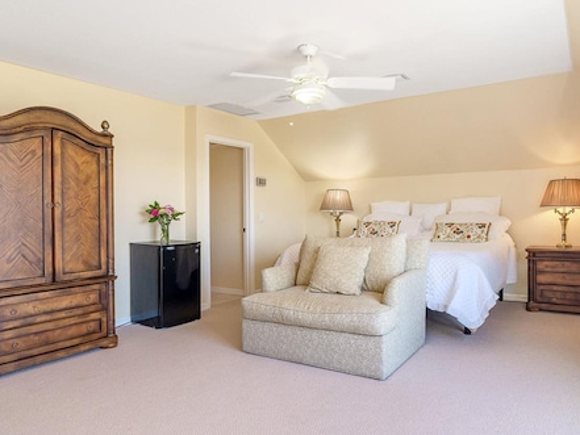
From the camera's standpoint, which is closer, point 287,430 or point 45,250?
point 287,430

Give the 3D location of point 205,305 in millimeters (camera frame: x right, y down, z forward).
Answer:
(-1002, 1052, 5528)

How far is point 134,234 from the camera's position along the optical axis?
494 centimetres

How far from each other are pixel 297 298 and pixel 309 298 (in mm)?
96

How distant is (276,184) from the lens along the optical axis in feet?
22.4

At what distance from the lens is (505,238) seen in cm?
553

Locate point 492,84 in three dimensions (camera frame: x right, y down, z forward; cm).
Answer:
(202, -132, 466)

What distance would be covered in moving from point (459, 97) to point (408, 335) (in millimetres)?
2784

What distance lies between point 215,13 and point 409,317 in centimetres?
257

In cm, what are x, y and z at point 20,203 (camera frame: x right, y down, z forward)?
(-200, -10, 348)

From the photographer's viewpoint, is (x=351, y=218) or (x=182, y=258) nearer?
(x=182, y=258)

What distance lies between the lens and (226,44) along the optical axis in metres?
3.49

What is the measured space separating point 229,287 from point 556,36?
492 centimetres

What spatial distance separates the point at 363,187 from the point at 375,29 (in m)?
3.93

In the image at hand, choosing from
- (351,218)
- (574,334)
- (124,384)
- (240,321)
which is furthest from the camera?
(351,218)

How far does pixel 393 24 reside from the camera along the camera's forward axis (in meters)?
3.15

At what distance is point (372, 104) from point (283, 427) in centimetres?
405

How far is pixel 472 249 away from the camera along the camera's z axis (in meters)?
4.75

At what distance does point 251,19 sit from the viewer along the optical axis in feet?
10.00

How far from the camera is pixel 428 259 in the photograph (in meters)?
3.95

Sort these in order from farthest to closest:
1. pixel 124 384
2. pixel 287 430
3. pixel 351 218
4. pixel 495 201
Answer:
pixel 351 218, pixel 495 201, pixel 124 384, pixel 287 430

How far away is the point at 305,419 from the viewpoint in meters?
2.56
